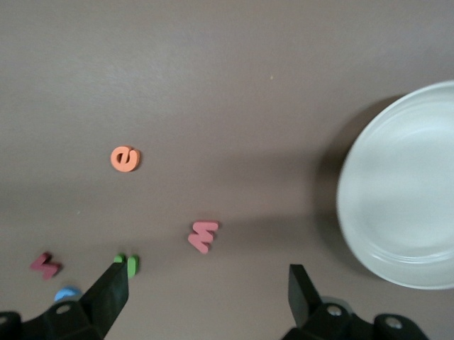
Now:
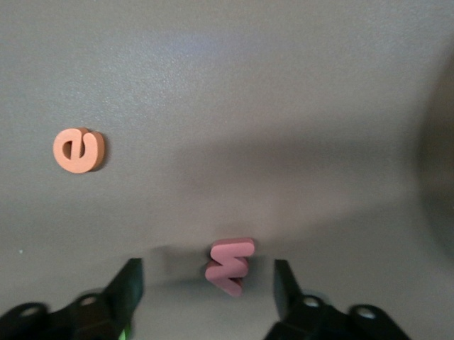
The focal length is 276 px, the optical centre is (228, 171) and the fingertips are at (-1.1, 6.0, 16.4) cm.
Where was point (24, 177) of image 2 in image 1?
[92, 171]
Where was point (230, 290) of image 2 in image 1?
[201, 248]
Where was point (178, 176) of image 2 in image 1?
[180, 180]
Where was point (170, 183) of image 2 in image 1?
[174, 183]
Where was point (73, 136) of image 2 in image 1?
[124, 150]
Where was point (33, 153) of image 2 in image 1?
[98, 156]
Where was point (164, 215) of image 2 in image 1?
[168, 202]
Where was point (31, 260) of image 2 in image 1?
[84, 219]
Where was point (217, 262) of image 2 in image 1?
[195, 231]
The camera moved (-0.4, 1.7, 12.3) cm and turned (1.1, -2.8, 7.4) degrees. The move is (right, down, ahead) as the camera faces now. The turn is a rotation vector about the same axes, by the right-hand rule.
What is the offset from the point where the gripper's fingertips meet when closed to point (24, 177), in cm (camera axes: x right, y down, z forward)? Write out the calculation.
Match in image 1: (92, 171)
Lens distortion: small
With the camera's turn undone = (92, 171) rotated by (-1.1, 2.8, -7.4) degrees = (110, 193)
Shift in x = 110 - 24 = 86 px
Pixels from centre = 110 - 228 = -118 px
Depth = (focal length * move right - pixels from centre * move ahead) / shift = (276 * (-0.4) - (-118) * 12.3) / 86 = (-110.4 - (-1451.4)) / 86 = 1341 / 86 = 15.6 cm
Right of the camera: about -11.7 cm
Down from the camera: about 0.4 cm
From the fingertips = (right, down, depth) - fingertips = (-11.7, 0.4, 15.6) - (-1.1, 6.0, 16.4) = (-10.6, -5.6, -0.8) cm
Between the fingers? no
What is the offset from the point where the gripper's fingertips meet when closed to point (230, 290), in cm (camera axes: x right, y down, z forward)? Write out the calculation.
Match in image 1: (201, 248)
Lens distortion: small
With the camera's turn undone = (201, 248) rotated by (-1.1, 2.8, -7.4) degrees = (225, 255)
Shift in y = 255 - 290 = -35 px
Pixels from centre = 255 - 171 = 84 px
Depth = (focal length * move down - pixels from centre * move ahead) / shift = (276 * 1.7 - 84 * 12.3) / (-35) = (469.2 - 1033.2) / (-35) = -564 / (-35) = 16.1 cm
Right of the camera = (x - centre x) * depth / focal length = (230 - 228) * 16.1 / 276 = 0.1 cm
Down from the camera = (y - centre y) * depth / focal length = (290 - 171) * 16.1 / 276 = 6.9 cm
From the fingertips = (right, down, depth) - fingertips = (0.1, 6.9, 16.1) - (-1.1, 6.0, 16.4) = (1.2, 0.9, -0.3) cm
Between the fingers? yes
